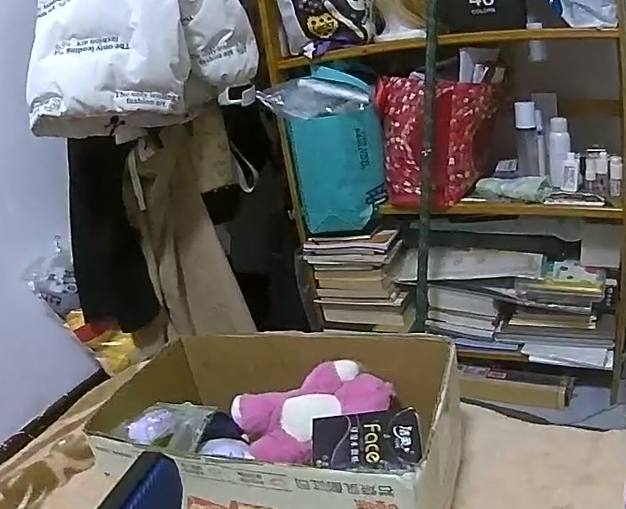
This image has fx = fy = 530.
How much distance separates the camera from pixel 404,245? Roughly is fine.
1120 mm.
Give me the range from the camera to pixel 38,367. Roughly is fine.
1249 mm.
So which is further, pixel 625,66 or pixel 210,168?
Pixel 210,168.
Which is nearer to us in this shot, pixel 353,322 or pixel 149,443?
Pixel 149,443.
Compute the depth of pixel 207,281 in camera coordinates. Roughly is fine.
1214 mm.
